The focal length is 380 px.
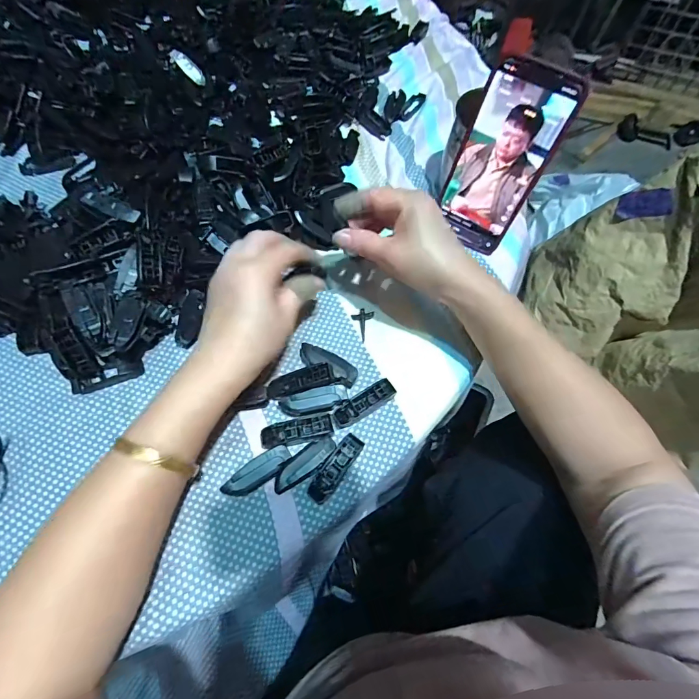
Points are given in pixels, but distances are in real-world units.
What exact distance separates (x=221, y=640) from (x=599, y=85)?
275.7cm

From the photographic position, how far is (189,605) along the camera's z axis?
0.262 metres

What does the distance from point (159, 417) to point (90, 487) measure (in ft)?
0.173

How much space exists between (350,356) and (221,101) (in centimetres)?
36.8

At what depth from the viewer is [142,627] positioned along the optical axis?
255 mm

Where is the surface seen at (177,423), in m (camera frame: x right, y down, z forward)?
(-0.107, 0.046, 0.239)

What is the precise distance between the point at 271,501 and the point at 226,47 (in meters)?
0.559

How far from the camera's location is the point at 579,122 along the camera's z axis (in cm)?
200.7

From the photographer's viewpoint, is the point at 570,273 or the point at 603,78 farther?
the point at 603,78

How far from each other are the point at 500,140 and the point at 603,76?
94.37 inches

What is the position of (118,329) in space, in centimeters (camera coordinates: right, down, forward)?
(-17.8, -1.6, 29.6)

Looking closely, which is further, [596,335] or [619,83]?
[619,83]

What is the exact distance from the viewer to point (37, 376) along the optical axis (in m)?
0.357

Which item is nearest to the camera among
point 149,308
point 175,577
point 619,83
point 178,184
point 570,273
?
point 175,577

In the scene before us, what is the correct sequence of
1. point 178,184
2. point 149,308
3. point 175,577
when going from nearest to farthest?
point 175,577, point 149,308, point 178,184

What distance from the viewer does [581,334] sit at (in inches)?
38.16

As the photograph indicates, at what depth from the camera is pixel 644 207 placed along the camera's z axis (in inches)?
31.32

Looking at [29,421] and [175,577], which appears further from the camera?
[29,421]

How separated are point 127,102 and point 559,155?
2.061 m

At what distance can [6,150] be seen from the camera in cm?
43.5

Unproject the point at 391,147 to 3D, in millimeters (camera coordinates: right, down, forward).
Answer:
(51, -247, 470)

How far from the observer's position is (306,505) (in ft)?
0.959

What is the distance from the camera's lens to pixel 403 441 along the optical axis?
31.7 cm
